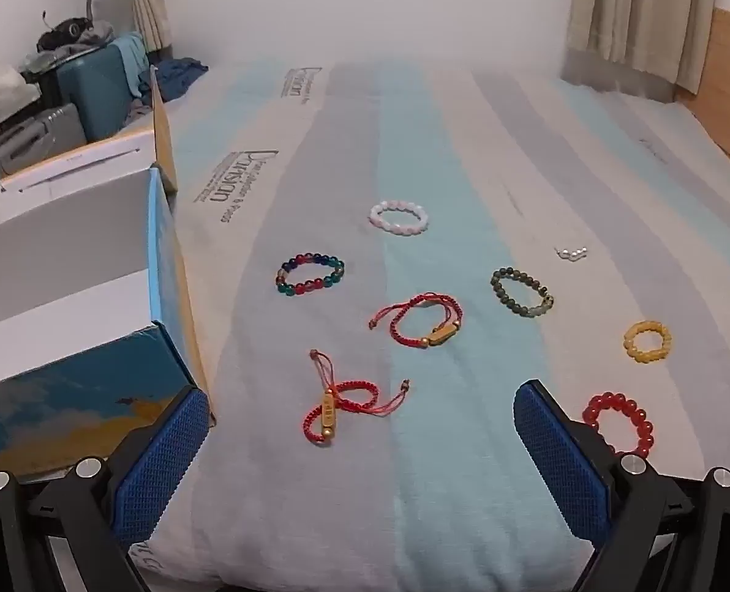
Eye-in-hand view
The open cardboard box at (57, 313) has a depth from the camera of 0.323 m.
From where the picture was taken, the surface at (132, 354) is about 0.179 m away.
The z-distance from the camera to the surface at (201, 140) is 0.690 m.
